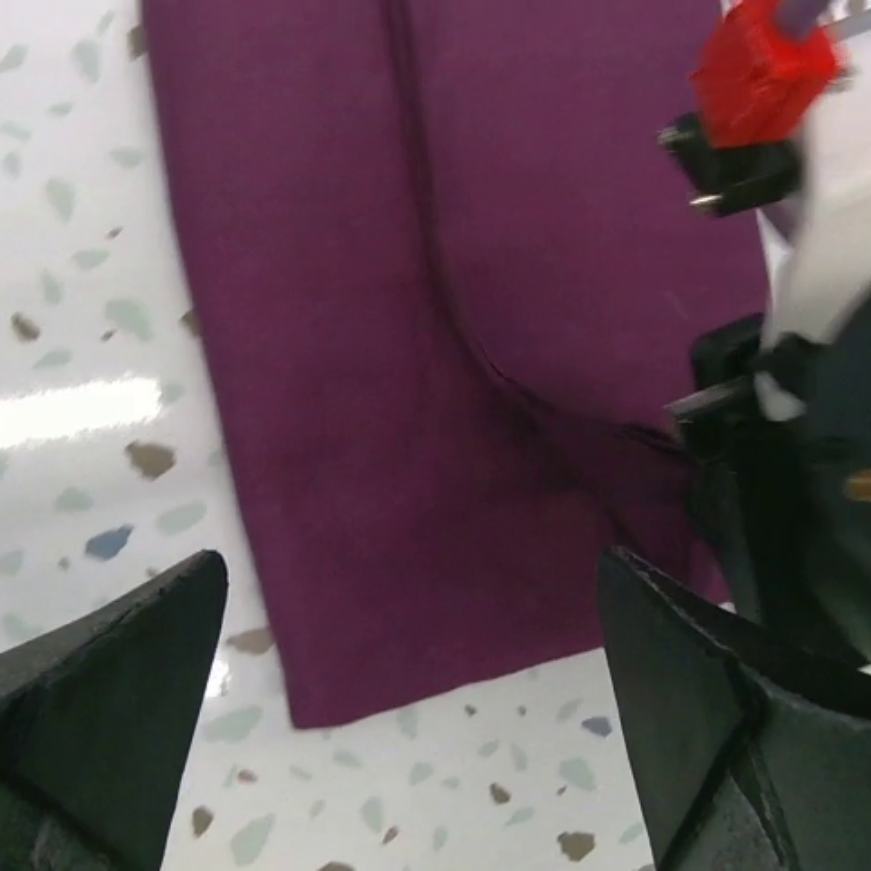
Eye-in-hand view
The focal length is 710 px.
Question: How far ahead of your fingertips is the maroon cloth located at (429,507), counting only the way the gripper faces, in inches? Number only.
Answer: 3.8

